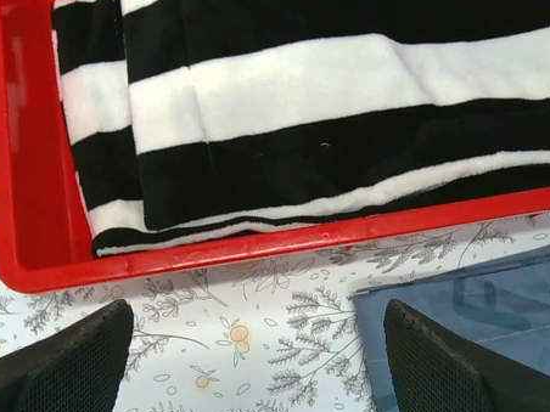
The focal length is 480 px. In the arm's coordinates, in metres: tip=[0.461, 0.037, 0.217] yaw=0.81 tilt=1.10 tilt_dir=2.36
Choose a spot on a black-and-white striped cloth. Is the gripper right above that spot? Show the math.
Black-and-white striped cloth: at (358, 85)
Where the gripper would land: (252, 336)
Error right in the picture ≈ 0.072 m
Error up in the picture ≈ 0.169 m
Picture right, in the arm's axes = (cos(yaw), sin(yaw)) = (cos(0.81), sin(0.81)) = (0.689, 0.724)
Picture up, in the arm's axes = (-sin(yaw), cos(yaw)) = (-0.724, 0.689)
Move = error right × picture right + error up × picture up = 0.072 × (0.689, 0.724) + 0.169 × (-0.724, 0.689) = (-0.073, 0.169) m
New position = tip + move = (0.461, 0.037) + (-0.073, 0.169) = (0.388, 0.206) m
Length of the move = √((-0.073)² + 0.169²) = 0.184 m
Lined up (within 0.02 m)? 0.184 ≥ 0.02, so no
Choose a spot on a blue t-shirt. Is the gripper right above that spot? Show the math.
Blue t-shirt: at (528, 328)
Where the gripper would land: (252, 336)
Error right in the picture ≈ 0.192 m
Error up in the picture ≈ 0.004 m
Picture right, in the arm's axes = (cos(yaw), sin(yaw)) = (cos(0.81), sin(0.81)) = (0.689, 0.724)
Picture up, in the arm's axes = (-sin(yaw), cos(yaw)) = (-0.724, 0.689)
Move = error right × picture right + error up × picture up = 0.192 × (0.689, 0.724) + 0.004 × (-0.724, 0.689) = (0.129, 0.142) m
New position = tip + move = (0.461, 0.037) + (0.129, 0.142) = (0.590, 0.179) m
Length of the move = √(0.129² + 0.142²) = 0.192 m
Lined up (within 0.02 m)? 0.192 ≥ 0.02, so no
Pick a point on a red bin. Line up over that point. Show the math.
Red bin: at (17, 195)
Where the gripper would land: (252, 336)
Error right in the picture ≈ -0.142 m
Error up in the picture ≈ 0.079 m
Picture right, in the arm's axes = (cos(yaw), sin(yaw)) = (cos(0.81), sin(0.81)) = (0.689, 0.724)
Picture up, in the arm's axes = (-sin(yaw), cos(yaw)) = (-0.724, 0.689)
Move = error right × picture right + error up × picture up = -0.142 × (0.689, 0.724) + 0.079 × (-0.724, 0.689) = (-0.155, -0.048) m
New position = tip + move = (0.461, 0.037) + (-0.155, -0.048) = (0.306, -0.011) m
Length of the move = √((-0.155)² + (-0.048)²) = 0.162 m
Lined up before moving (within 0.02 m)? 0.162 ≥ 0.02, so no
